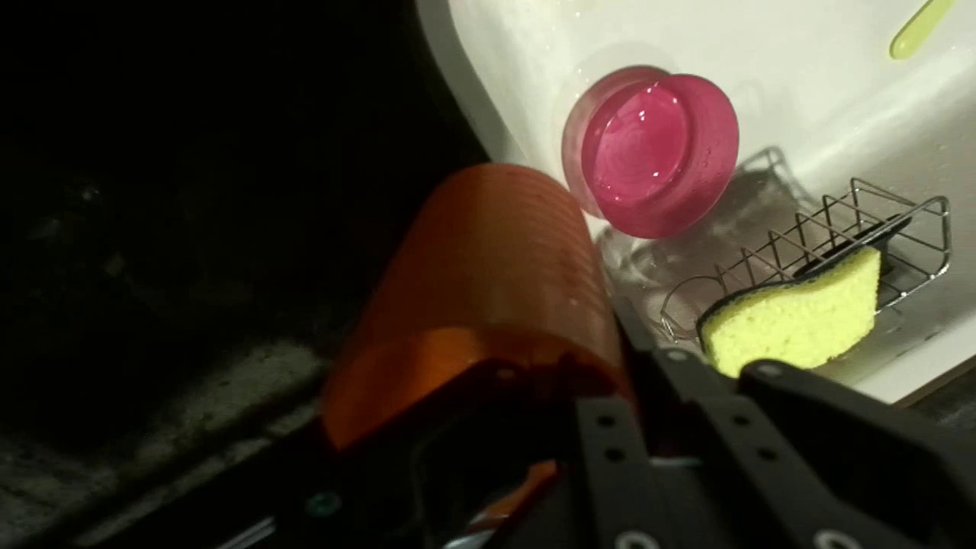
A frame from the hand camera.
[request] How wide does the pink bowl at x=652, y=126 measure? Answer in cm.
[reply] 13.2 cm
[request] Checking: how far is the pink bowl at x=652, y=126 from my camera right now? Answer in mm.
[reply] 434 mm
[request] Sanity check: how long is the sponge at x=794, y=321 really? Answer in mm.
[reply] 117 mm
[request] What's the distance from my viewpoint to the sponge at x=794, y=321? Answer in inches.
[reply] 13.5 in
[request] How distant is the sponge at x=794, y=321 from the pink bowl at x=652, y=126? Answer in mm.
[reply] 181 mm
